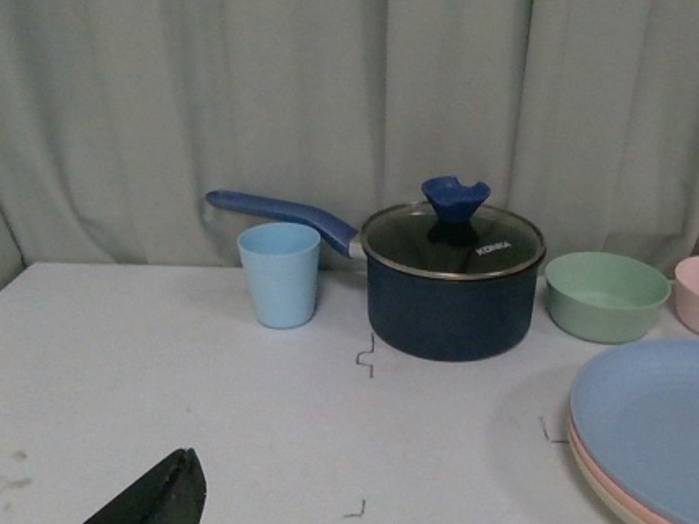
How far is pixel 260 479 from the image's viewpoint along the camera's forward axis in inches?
17.70

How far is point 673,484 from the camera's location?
0.420m

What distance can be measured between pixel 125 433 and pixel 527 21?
47.9 centimetres

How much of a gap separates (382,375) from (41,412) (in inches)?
10.98

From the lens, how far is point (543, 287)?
69.1 centimetres

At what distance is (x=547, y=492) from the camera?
427 millimetres

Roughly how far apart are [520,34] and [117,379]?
1.518 ft

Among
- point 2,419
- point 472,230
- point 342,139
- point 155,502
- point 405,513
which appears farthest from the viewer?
point 342,139

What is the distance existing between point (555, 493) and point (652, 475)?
2.77 inches

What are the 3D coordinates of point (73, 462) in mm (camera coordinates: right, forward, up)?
(-200, 473, -146)

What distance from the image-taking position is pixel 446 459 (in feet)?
1.507

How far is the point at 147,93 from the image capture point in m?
0.633

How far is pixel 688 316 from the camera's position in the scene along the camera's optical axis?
0.614 m

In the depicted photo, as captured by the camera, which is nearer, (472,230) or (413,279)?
(413,279)

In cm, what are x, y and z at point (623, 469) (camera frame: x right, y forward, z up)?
(19.1, 42.9, -14.4)

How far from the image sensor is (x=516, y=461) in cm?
45.6

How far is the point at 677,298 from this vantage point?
63.1cm

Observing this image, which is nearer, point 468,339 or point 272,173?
point 468,339

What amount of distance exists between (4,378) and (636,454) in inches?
20.50

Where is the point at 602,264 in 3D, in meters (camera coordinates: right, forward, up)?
(0.266, 0.668, -0.002)

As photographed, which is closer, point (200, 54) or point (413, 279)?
point (413, 279)

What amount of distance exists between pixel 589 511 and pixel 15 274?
0.648 metres

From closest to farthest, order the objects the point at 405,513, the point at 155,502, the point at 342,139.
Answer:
the point at 155,502
the point at 405,513
the point at 342,139
